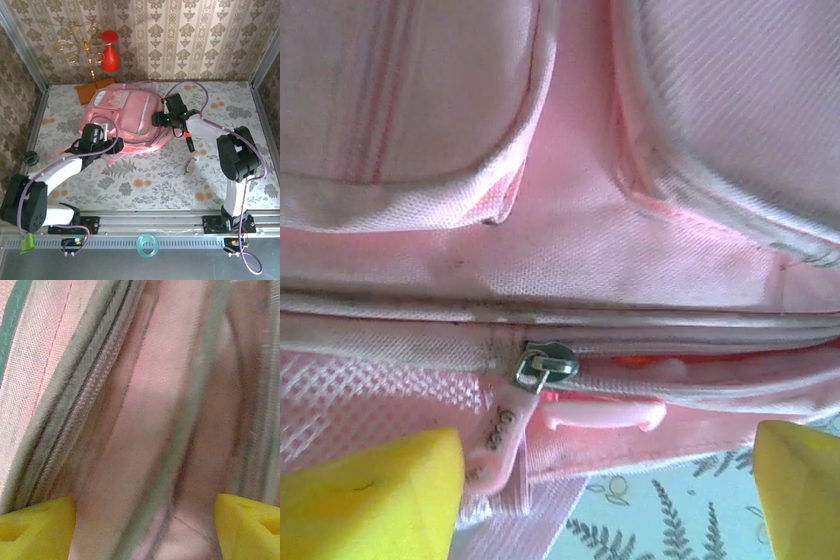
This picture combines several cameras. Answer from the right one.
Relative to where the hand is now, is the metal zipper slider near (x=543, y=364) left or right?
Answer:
I'm going with left.
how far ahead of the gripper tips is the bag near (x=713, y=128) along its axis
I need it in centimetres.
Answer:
4.5 centimetres from the fingertips.
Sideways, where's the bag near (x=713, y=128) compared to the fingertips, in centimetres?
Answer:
Probably 2.5 centimetres right.
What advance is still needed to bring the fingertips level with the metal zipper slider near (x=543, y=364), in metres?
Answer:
About 0.020 metres.
